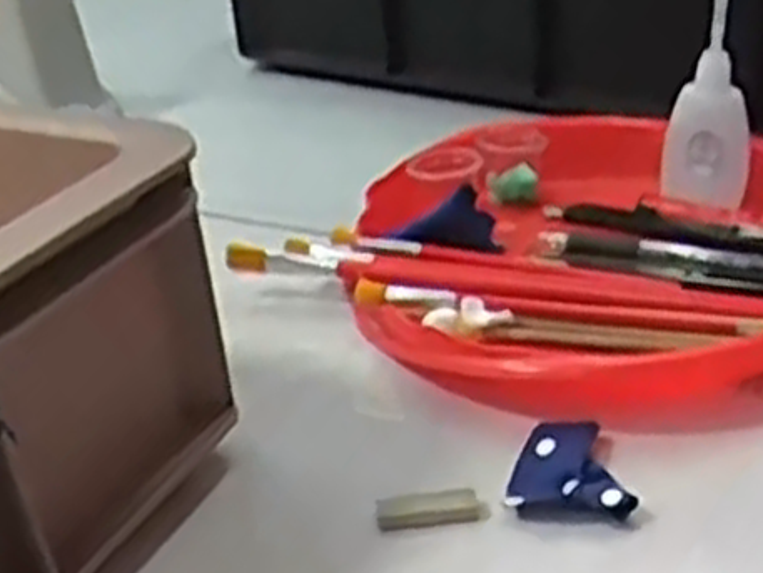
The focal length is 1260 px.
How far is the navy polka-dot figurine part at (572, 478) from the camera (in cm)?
47.6
